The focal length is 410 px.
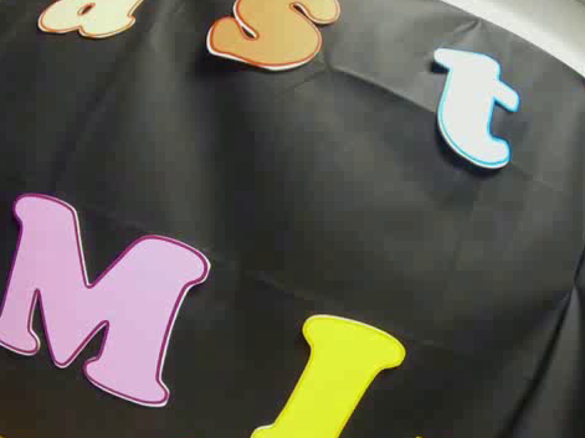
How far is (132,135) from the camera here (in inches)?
23.40

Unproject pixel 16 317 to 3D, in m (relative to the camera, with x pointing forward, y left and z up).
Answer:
(0.551, 0.481, -0.174)

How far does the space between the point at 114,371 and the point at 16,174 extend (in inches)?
16.93

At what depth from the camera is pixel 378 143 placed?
1.880 feet

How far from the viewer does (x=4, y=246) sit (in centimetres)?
57.0

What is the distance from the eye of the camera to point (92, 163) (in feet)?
1.946

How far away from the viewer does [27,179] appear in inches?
23.14

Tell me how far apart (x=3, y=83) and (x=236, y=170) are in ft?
1.777

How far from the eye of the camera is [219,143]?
1.921ft

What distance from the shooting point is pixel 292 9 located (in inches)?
23.69

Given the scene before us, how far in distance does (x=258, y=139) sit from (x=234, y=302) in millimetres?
273

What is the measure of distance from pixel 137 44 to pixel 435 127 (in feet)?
1.721

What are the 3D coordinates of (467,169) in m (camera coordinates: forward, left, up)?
(0.567, -0.267, 0.093)

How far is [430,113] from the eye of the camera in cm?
57.6

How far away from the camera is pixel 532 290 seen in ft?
1.816

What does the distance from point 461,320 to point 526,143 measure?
351 millimetres

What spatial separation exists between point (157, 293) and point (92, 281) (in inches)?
4.70

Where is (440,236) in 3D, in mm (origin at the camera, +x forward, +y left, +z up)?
(561, -219, -25)
